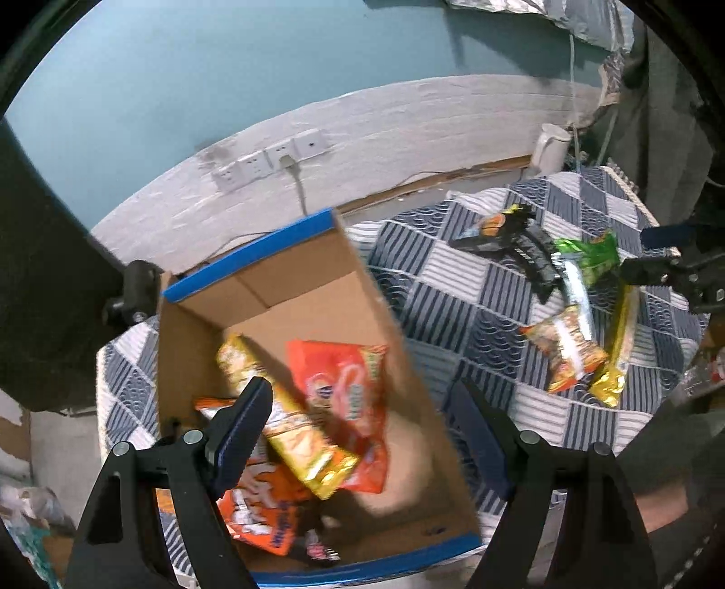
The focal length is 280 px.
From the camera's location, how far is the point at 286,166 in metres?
0.72

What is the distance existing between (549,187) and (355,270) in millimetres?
370

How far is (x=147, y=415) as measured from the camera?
1.024 ft

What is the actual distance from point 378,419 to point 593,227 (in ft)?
1.53

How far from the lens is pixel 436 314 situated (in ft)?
0.97

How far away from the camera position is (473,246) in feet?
1.02

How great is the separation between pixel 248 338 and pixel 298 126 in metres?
0.60

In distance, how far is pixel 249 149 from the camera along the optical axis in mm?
637

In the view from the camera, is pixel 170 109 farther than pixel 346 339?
Yes

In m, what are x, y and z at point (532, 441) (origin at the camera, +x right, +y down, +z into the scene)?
(0.053, 0.042, 0.066)

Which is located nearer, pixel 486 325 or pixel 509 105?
pixel 486 325

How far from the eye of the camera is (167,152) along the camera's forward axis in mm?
534

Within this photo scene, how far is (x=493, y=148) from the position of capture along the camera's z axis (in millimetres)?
850

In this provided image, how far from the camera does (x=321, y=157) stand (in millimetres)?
735

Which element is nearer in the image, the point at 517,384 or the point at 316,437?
the point at 316,437

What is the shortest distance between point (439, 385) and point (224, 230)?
33.41 inches

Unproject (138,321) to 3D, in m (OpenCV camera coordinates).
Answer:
(-0.721, 0.053, 0.690)
